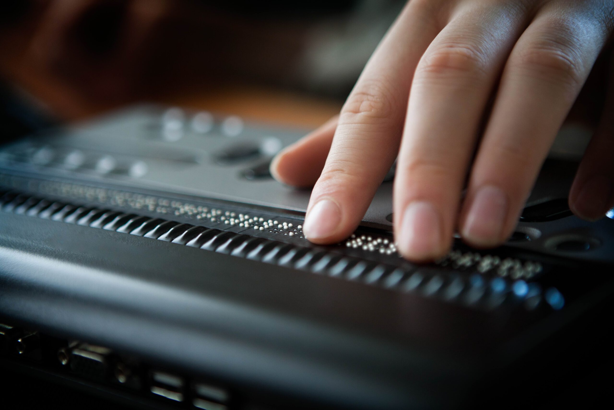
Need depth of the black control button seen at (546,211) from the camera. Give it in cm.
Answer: About 29.7 centimetres.
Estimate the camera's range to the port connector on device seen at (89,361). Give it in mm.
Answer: About 256 millimetres.
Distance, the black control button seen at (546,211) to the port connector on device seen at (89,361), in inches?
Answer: About 6.9 inches.
